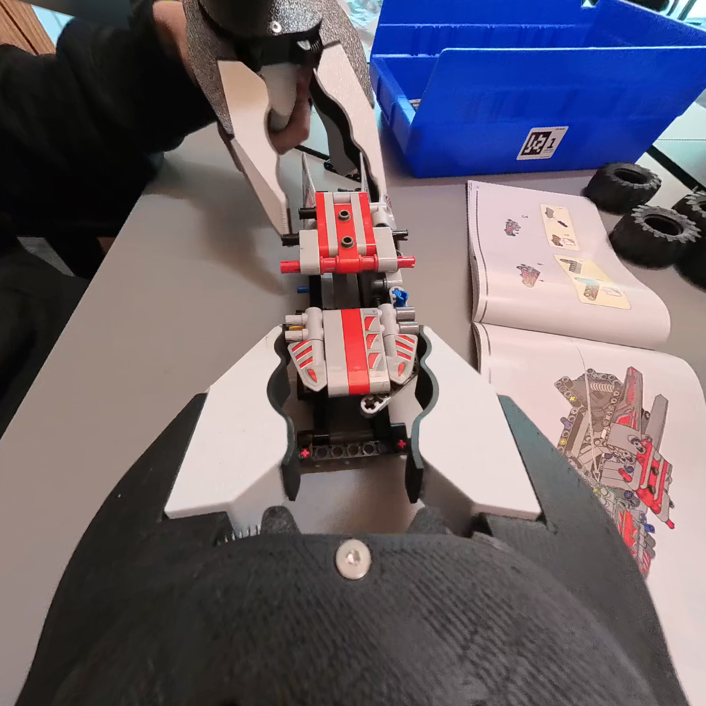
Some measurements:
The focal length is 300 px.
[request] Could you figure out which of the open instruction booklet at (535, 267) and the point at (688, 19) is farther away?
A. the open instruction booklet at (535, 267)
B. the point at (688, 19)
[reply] B
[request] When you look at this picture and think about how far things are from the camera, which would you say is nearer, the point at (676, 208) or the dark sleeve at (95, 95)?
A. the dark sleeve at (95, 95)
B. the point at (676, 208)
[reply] A
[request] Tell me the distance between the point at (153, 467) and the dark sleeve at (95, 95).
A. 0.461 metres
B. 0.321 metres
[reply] B
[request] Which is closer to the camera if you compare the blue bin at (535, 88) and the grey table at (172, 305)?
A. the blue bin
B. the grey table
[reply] B
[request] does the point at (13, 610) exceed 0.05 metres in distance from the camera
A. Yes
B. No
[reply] A
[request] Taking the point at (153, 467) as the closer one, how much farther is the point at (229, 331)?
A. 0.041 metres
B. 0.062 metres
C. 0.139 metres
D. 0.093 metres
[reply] C
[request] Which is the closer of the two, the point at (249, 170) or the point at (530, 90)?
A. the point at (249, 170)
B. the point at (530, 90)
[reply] A
